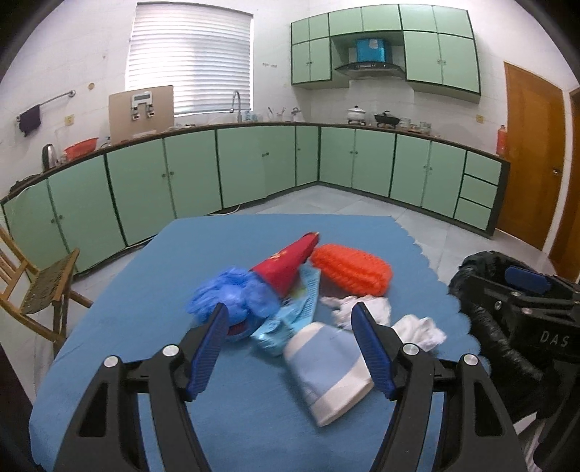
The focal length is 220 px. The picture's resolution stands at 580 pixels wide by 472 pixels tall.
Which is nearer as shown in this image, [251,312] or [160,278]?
[251,312]

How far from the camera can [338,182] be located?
2.451 metres

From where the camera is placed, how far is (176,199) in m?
1.450

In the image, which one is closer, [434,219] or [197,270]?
[197,270]

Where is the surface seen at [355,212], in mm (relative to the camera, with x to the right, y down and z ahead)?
(568, -308, 1882)

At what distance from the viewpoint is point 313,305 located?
0.757 ft

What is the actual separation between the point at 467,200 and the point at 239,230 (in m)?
2.046

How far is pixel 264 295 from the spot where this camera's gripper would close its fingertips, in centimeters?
10.2

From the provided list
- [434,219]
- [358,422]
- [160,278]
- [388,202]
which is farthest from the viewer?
[388,202]

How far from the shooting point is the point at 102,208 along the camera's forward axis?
1.024m

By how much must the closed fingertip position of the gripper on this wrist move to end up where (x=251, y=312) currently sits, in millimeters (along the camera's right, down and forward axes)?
(-39, 31, 86)

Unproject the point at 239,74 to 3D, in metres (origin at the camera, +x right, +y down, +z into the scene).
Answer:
(-0.543, -1.854, 1.807)

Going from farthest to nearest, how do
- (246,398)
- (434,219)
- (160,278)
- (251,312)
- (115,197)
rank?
(434,219), (115,197), (160,278), (251,312), (246,398)

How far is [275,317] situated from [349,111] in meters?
2.599

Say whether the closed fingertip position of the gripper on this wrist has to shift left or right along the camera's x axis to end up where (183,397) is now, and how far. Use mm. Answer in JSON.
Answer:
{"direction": "left", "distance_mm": 36}

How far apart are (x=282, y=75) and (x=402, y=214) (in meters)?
2.188

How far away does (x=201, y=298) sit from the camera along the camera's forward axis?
0.692 feet

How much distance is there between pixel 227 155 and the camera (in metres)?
1.620

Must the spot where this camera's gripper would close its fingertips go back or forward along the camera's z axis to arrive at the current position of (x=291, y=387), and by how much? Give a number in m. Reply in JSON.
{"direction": "forward", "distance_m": 0.044}

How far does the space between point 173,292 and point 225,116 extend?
6.892 ft

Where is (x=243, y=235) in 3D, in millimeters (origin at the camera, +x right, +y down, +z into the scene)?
(-95, -24, 438)

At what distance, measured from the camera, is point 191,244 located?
0.406 m

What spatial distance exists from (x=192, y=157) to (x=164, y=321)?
1505 mm

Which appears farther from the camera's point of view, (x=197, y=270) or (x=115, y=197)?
(x=115, y=197)

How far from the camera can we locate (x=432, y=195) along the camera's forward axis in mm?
1755

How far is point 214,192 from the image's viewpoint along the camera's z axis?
1.676m

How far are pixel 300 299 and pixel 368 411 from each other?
0.144 meters
